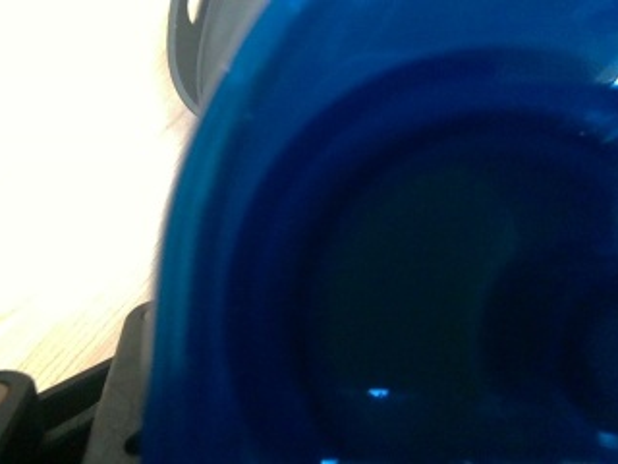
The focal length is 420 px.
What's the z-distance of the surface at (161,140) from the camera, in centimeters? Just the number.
19.5

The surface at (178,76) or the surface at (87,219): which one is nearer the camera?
surface at (178,76)

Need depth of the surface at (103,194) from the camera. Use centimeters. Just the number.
19.5

